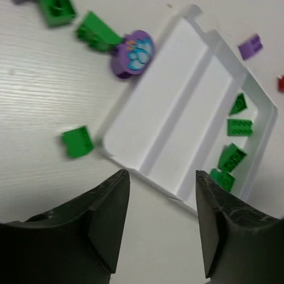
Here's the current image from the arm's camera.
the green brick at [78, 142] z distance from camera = 0.27m
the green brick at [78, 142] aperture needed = 0.03m
